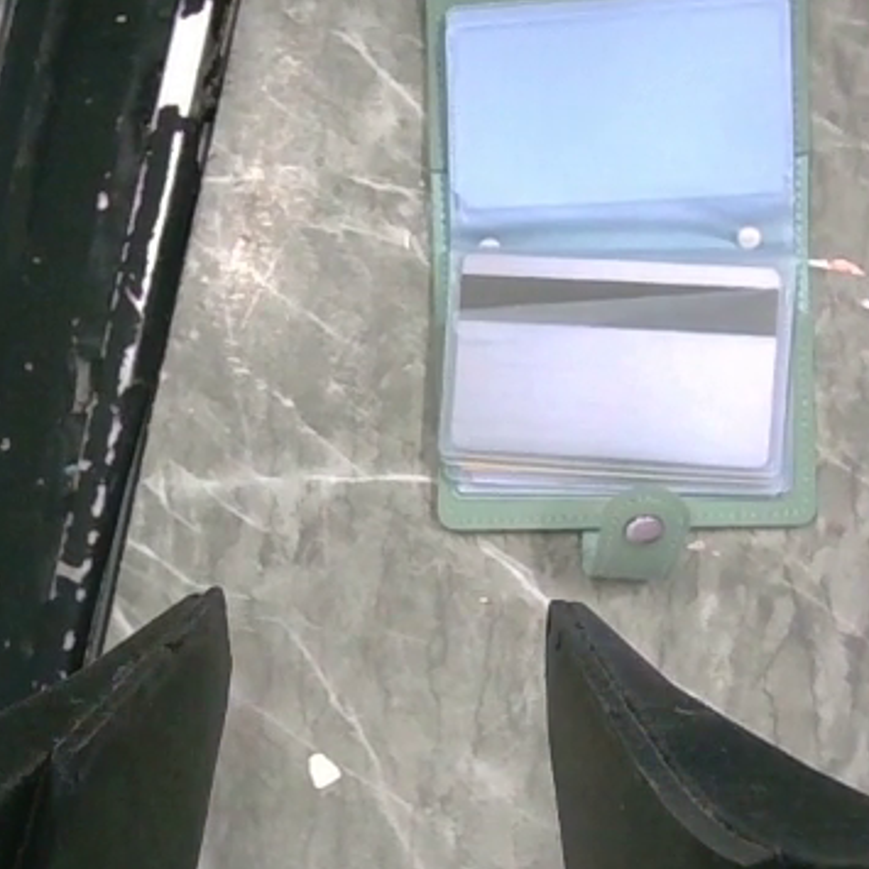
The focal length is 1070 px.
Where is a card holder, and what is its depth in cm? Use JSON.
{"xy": [620, 167], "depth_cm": 29.1}
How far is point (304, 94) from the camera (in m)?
0.309
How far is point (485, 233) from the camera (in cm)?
29.6
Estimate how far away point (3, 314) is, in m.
0.318
